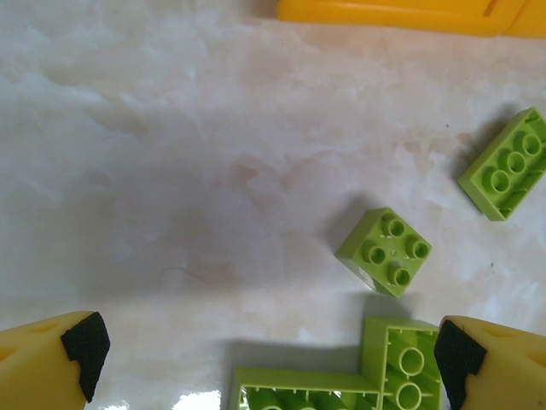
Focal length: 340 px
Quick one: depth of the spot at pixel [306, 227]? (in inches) 6.7
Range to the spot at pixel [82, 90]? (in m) 0.154
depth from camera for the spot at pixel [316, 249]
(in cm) 17.1
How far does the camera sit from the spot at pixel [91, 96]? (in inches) 6.1
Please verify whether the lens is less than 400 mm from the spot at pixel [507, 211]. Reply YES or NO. YES
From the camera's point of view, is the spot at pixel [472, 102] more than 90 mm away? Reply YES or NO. YES
